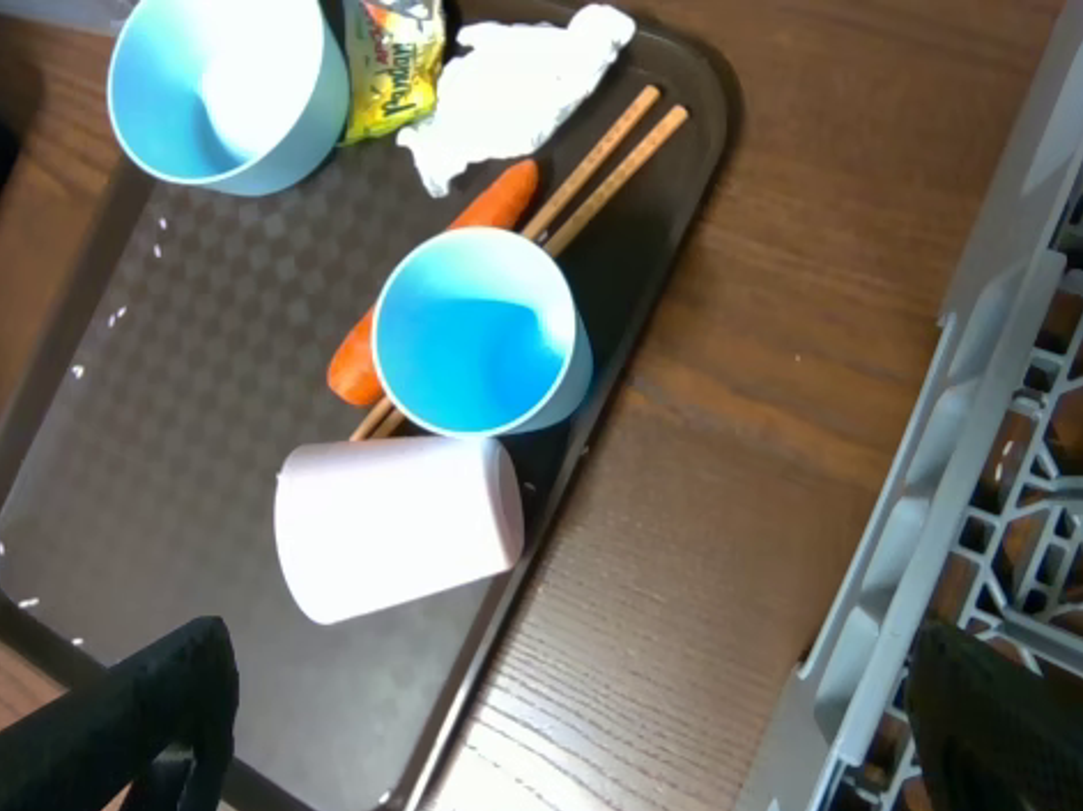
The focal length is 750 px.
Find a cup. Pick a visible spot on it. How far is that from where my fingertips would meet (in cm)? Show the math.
Where the fingertips would meet: at (579, 683), depth ≈ 9.5 cm
Cup: at (228, 72), depth ≈ 38.9 cm
Forward = object depth - fingertip depth = 38.9 - 9.5 = 29.4 cm
Right of the fingertips ≈ -18.5 cm
Down from the fingertips ≈ -21.2 cm
Straight-line distance = √(forward² + right² + down²) = √(29.4² + (-18.5)² + (-21.2)²) = 40.7 cm
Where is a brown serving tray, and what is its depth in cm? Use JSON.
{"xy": [171, 398], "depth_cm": 38.9}
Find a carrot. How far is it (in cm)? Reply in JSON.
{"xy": [500, 207], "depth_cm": 33.9}
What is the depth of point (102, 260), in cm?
40.5
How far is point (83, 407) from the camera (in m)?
0.400
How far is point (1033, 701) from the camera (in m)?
0.077
